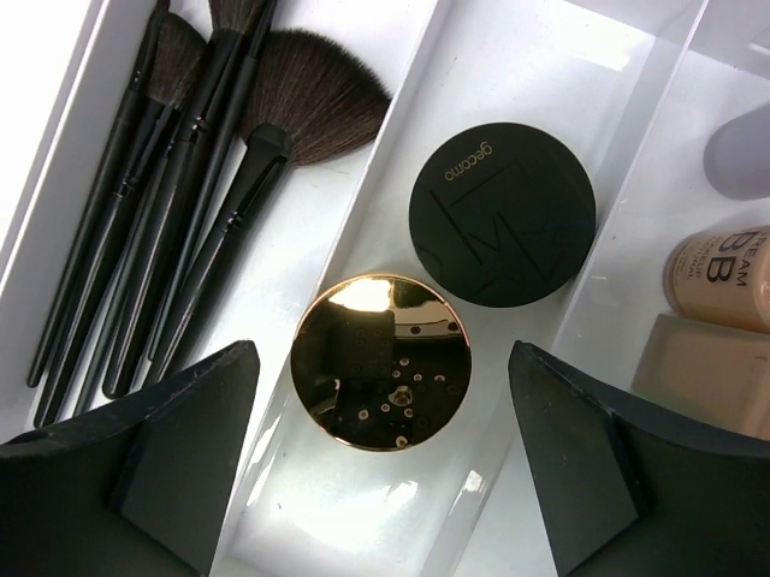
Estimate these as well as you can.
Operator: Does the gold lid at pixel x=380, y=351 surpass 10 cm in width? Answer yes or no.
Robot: no
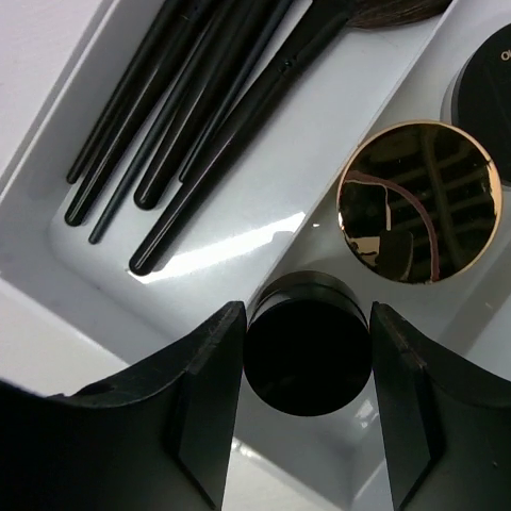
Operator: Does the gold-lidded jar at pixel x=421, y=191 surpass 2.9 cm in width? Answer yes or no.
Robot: yes
